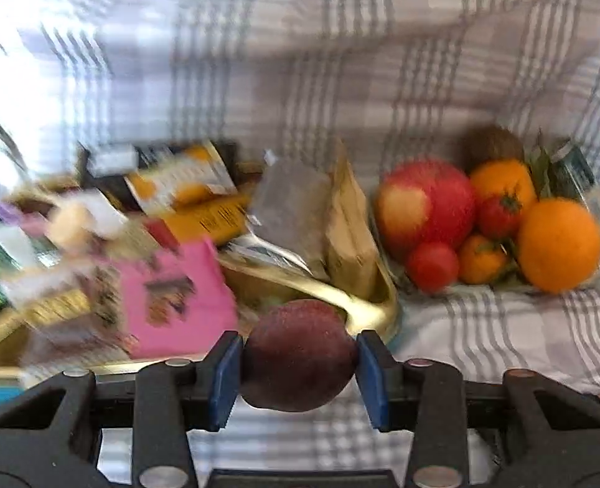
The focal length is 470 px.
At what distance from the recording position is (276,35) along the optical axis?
285 millimetres

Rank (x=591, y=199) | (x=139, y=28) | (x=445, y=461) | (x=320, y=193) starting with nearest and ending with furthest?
1. (x=445, y=461)
2. (x=139, y=28)
3. (x=320, y=193)
4. (x=591, y=199)

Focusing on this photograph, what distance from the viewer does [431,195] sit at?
0.998ft

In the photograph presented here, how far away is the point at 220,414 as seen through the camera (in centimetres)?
10.0

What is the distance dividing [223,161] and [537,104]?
29.2 centimetres

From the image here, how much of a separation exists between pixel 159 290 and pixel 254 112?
0.20 m

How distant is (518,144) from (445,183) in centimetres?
12.9

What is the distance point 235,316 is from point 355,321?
69mm

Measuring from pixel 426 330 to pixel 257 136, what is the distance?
225 mm

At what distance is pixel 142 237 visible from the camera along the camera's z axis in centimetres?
28.7

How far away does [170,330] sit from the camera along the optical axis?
254mm

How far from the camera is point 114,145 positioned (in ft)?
1.24

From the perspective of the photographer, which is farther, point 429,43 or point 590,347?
point 429,43

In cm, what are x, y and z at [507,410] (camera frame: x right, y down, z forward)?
(4.4, 3.6, 8.7)

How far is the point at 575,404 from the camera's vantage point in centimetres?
7.8

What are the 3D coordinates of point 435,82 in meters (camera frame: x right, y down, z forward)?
(0.118, -0.140, 0.374)

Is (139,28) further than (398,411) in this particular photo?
Yes

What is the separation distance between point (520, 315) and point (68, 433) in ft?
0.99

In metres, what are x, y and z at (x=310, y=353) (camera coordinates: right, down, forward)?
(0.003, 0.032, 0.133)

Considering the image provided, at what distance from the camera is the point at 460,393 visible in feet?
0.29

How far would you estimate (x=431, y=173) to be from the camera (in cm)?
31.7

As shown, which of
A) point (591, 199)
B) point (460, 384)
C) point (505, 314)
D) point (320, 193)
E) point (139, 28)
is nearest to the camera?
point (460, 384)

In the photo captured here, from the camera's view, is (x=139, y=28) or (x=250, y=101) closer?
(x=139, y=28)
